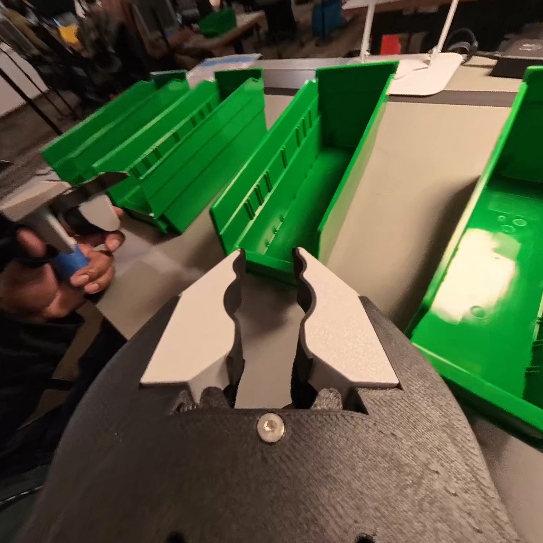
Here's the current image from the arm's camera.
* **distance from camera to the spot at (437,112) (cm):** 37.1
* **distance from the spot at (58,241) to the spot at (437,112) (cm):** 55.2
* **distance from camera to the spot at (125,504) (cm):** 4.0
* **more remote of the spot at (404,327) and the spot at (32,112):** spot at (32,112)
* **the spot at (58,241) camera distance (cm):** 22.5
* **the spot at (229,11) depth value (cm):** 193.2
